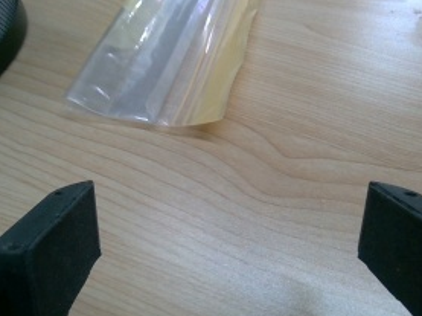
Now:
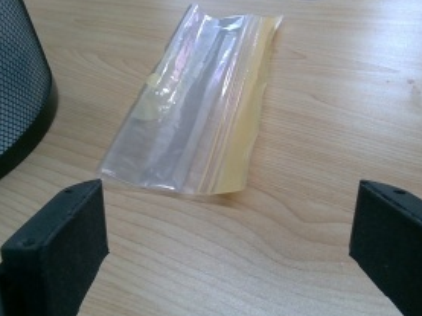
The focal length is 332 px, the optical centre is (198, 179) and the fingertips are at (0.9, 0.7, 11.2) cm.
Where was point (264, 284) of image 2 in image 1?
[237, 220]
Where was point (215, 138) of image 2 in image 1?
[195, 68]
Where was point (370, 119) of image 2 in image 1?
[368, 52]
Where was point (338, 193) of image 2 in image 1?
[325, 127]
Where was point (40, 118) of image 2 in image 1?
[4, 44]
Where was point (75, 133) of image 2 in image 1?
[44, 62]
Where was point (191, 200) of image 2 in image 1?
[165, 133]
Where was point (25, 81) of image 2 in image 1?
out of view
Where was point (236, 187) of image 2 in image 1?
[214, 118]
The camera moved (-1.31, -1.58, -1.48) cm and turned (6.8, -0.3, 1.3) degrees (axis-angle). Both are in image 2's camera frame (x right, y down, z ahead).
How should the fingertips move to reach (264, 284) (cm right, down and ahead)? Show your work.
In image 1: (237, 220)
Lens distortion: small
With the camera's turn undone = (237, 220) rotated by (-6.8, 0.3, -1.3) degrees = (241, 260)
Shift in y = 260 - 284 = -24 px
Pixels from centre = 260 - 179 = 81 px
Depth = (focal length × move down - pixels from centre × move ahead) / shift = (332 × (-1.58) - 81 × (-1.48)) / (-24) = (-524.56 - (-119.88)) / (-24) = -404.68 / (-24) = 16.9 cm
Right of the camera = (x - centre x) × depth / focal length = (264 - 198) × 16.9 / 332 = 3.4 cm
Down from the camera = (y - centre y) × depth / focal length = (284 - 179) × 16.9 / 332 = 5.3 cm
From the fingertips = (right, down, depth) - fingertips = (3.4, 5.3, 16.9) - (0.9, 0.7, 11.2) = (2.5, 4.6, 5.7) cm
Between the fingers? no
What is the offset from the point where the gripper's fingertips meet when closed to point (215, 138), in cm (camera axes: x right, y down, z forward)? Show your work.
In image 1: (195, 68)
Lens distortion: small
With the camera's turn undone = (195, 68) rotated by (-6.8, 0.3, -1.3) degrees = (195, 110)
Shift in y = 110 - 138 = -28 px
Pixels from centre = 110 - 179 = -69 px
Depth = (focal length × move down - pixels from centre × move ahead) / shift = (332 × (-1.58) - (-69) × (-1.48)) / (-28) = (-524.56 - 102.12) / (-28) = -626.68 / (-28) = 22.4 cm
Right of the camera = (x - centre x) × depth / focal length = (215 - 198) × 22.4 / 332 = 1.1 cm
Down from the camera = (y - centre y) × depth / focal length = (138 - 179) × 22.4 / 332 = -2.8 cm
From the fingertips = (right, down, depth) - fingertips = (1.1, -2.8, 22.4) - (0.9, 0.7, 11.2) = (0.2, -3.5, 11.2) cm
Between the fingers? no
